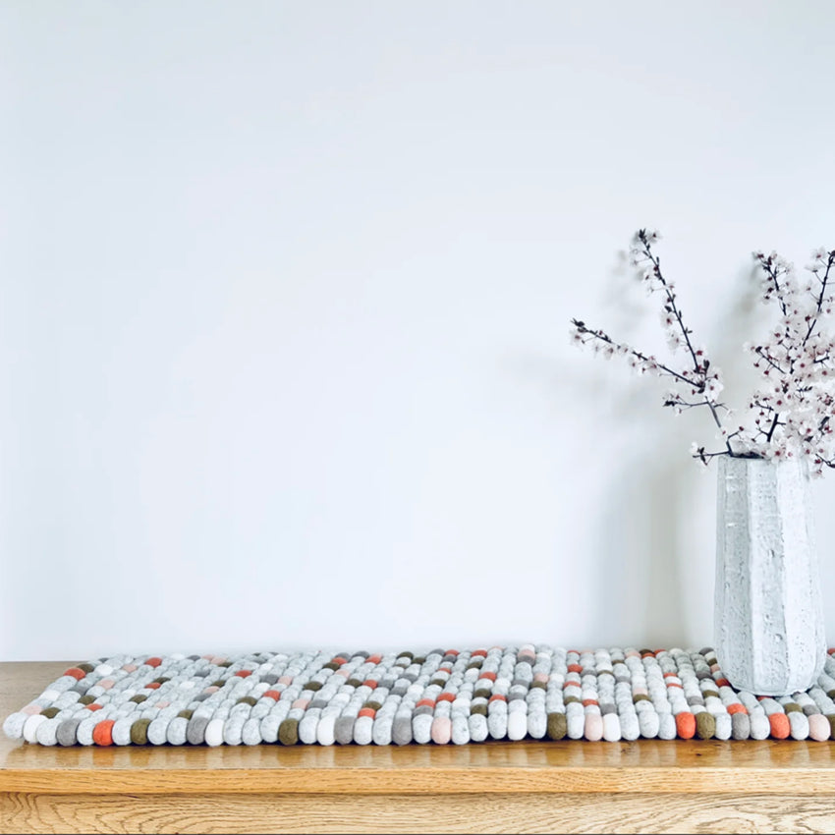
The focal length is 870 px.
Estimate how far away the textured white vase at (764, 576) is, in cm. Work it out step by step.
Endpoints: (770, 461), (770, 696)
Actual size: about 30.3 cm
Apparent size = 696 - 461 = 235 px
Depth = focal length * actual size / apparent size = 870 * 30.3 / 235 = 112.2 cm
